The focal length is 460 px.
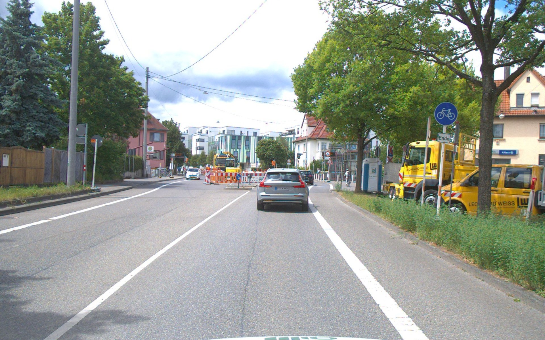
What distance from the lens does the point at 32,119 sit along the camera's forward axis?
25.7 metres

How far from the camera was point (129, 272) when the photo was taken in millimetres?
6533

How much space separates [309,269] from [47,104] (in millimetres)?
24499

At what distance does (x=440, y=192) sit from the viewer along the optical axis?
1486 cm

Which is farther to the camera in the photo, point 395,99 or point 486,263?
point 395,99

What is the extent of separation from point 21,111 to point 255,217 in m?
18.2

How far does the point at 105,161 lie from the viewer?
1311 inches

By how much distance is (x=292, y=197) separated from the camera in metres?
15.3

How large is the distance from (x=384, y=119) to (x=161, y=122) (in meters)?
57.1

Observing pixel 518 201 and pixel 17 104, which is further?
pixel 17 104

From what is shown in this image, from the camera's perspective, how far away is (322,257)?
800cm

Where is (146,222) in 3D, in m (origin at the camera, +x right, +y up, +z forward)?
(-3.60, -1.45, 12.62)

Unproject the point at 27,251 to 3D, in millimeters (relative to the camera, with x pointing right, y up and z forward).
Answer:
(-4423, -1421, 8136)

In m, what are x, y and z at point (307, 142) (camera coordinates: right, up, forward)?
(5.37, 4.09, 79.63)

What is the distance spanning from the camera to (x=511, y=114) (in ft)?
149

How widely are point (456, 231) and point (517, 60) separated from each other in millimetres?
4732

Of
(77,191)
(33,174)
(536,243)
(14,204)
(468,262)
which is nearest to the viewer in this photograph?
(536,243)

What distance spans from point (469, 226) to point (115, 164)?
33.6 metres

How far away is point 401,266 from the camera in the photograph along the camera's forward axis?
7232 millimetres

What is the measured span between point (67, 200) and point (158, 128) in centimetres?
6144

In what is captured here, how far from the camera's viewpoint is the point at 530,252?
5.96m

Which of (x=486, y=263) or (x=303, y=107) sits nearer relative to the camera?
(x=486, y=263)

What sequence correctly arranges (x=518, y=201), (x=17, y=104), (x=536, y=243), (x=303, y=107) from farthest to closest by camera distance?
(x=303, y=107)
(x=17, y=104)
(x=518, y=201)
(x=536, y=243)
